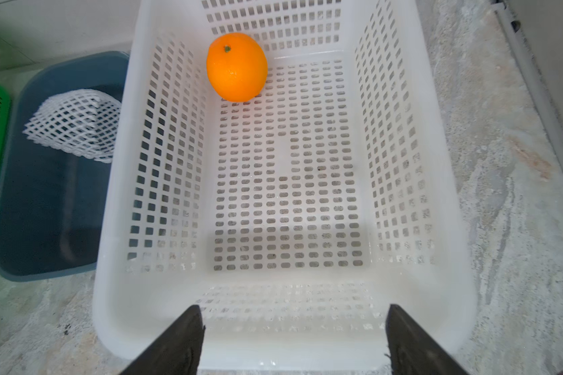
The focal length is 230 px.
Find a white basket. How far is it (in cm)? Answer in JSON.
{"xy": [282, 212], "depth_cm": 27.3}
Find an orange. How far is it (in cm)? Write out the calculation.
Pixel: (237, 63)
Edges: (207, 67), (267, 67)
Span in the image = 267 - 207 = 60 px
True span ~ 7.2 cm
Distance from the camera = focal length * true span / span in the image = 230 * 7.2 / 60 = 27.6 cm
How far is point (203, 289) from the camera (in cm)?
24.4
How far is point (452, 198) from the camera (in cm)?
15.4
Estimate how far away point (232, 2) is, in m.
0.273
